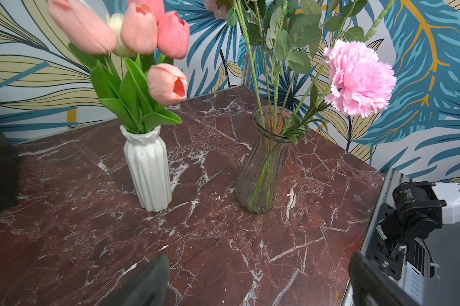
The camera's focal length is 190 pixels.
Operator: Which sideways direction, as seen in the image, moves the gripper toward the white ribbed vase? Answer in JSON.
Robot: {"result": "left"}
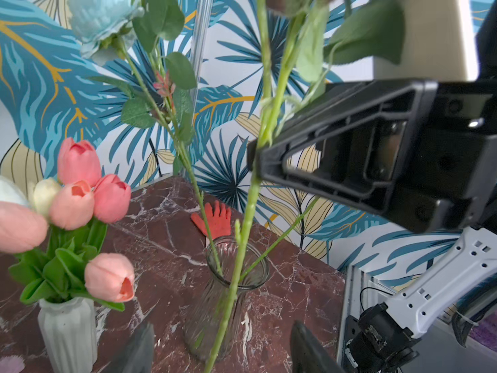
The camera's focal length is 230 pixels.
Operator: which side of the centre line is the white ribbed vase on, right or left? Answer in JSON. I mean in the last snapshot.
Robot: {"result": "left"}
